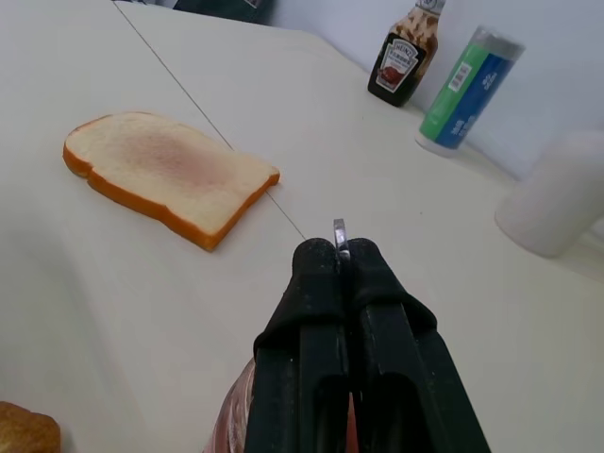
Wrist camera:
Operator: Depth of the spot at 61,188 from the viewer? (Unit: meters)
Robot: approximately 0.240 m
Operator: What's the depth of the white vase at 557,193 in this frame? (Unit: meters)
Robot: approximately 0.347 m
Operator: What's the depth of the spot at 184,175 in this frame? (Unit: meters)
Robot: approximately 0.273 m
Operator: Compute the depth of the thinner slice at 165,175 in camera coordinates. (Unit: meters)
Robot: approximately 0.266 m
